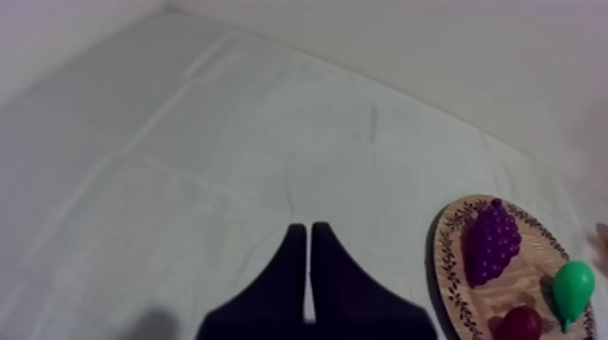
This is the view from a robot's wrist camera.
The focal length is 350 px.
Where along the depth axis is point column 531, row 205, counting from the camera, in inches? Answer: Around 20.5 in.
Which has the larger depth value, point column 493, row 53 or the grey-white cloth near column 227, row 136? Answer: Point column 493, row 53 is more distant.
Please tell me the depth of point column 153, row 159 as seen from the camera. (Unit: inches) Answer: Looks like 14.7 in.
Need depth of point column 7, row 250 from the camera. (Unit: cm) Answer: 23.9 cm.
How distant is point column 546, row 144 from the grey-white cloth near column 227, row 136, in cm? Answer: ~65.5 cm
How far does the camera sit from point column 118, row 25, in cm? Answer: 54.5 cm or so.
